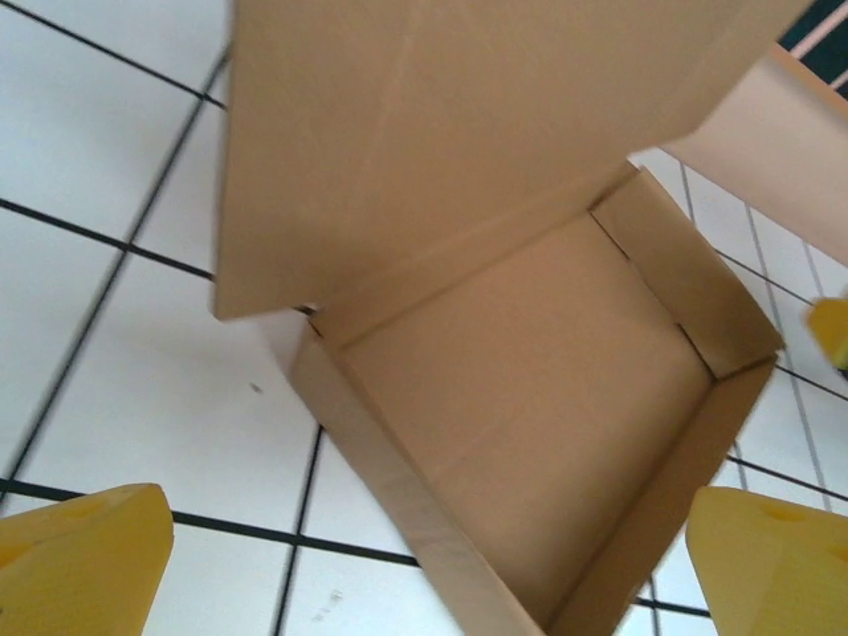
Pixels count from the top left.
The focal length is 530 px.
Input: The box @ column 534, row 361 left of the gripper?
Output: No.
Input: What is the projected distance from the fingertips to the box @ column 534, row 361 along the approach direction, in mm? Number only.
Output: 199
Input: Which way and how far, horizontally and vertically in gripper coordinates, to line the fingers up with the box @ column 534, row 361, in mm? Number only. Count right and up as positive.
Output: [64, -87]
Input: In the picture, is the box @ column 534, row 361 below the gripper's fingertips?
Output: No.
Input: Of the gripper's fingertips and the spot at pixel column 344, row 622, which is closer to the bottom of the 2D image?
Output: The spot at pixel column 344, row 622.
